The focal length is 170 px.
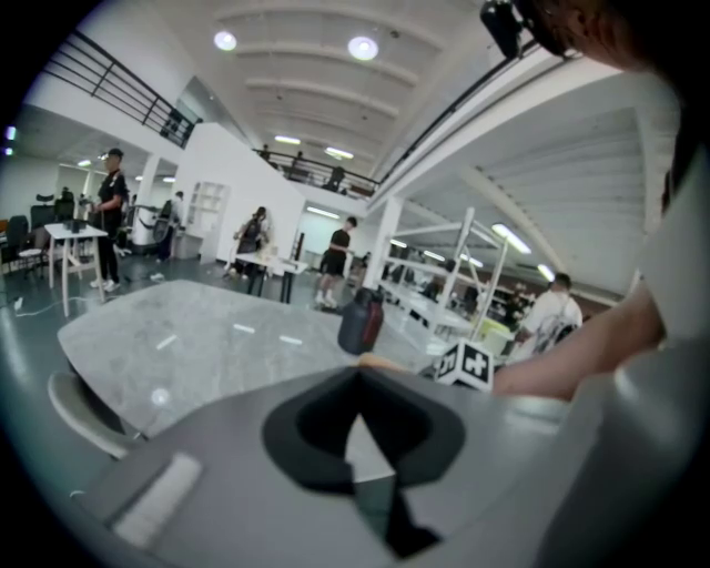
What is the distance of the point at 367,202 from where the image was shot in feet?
16.36

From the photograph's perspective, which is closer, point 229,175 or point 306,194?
point 229,175

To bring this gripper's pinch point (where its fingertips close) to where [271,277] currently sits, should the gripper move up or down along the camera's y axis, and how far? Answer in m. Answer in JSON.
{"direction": "up", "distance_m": 0.178}

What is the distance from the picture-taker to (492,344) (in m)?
1.47

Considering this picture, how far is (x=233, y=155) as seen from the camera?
2828 millimetres

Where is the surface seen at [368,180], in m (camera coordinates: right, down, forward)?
(0.427, -3.348, 4.927)

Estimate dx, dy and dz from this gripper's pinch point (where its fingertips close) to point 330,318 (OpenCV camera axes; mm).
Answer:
(-126, 112, 644)

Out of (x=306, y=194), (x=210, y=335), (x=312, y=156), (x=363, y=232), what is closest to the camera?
(x=210, y=335)

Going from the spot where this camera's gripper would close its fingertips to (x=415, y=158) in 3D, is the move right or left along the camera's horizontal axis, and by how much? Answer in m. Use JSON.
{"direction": "right", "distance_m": 0.837}

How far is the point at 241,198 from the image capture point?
10.332 feet

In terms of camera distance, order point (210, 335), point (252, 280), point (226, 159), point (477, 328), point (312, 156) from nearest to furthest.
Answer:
point (210, 335), point (477, 328), point (252, 280), point (226, 159), point (312, 156)

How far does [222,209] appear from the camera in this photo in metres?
3.06

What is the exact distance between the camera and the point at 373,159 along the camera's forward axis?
683.2 cm

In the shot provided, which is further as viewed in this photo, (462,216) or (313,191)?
(313,191)

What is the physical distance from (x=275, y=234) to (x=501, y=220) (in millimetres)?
4878

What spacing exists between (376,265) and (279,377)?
2936 millimetres

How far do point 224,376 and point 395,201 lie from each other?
3.38 m

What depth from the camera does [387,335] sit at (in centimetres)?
75.1

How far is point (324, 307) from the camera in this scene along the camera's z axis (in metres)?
2.49

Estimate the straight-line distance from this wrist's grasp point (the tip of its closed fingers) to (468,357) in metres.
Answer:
0.20

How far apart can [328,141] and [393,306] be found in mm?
7679

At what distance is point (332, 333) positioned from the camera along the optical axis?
625 millimetres

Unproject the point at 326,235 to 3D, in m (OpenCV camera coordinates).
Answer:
(-1.002, -1.637, 5.607)

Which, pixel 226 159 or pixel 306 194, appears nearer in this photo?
pixel 226 159

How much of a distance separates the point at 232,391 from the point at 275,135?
9651mm

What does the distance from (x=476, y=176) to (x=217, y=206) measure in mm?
4914

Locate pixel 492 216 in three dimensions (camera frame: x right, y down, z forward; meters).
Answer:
(2.750, -1.338, 2.695)
